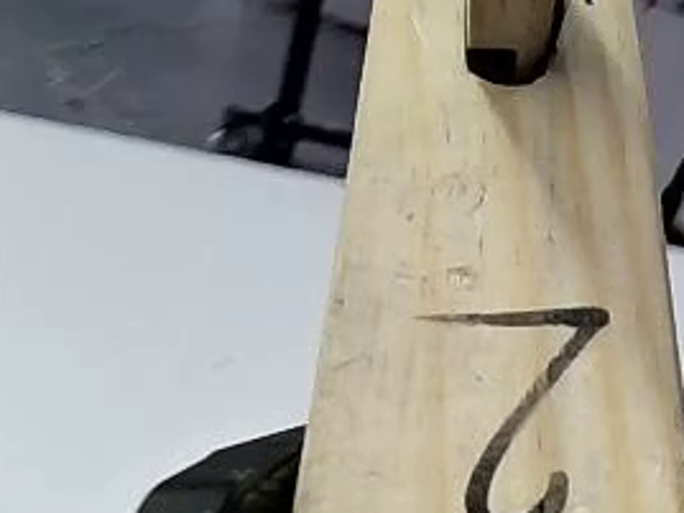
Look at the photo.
**Question:** Tell me how far into the scene point <511, 284> sits, measured from the camera. Use cm.
**Answer:** Maybe 8.8 centimeters.

**Question:** Find the depth of point <511, 404>. Use cm.
**Answer:** Approximately 7.8 centimeters.

**Question:** More than 4 centimeters between the camera and point <481, 292>? (Y/N)
**Answer:** Y

**Question:** What's the depth of point <501, 460> in this frame in cm?
**Answer:** That's 7.4 centimeters.

**Question:** camera to point <307, 481> distance pls
Use cm.
**Answer:** 7.7 centimeters or so.

**Question:** How far off is point <542, 223> from whoever took this picture in cm?
**Answer:** 9.3 centimeters from the camera.

**Question:** How far does point <488, 409> lie from the point of view of this shot in cm?
**Answer:** I'd estimate 7.8 centimeters.

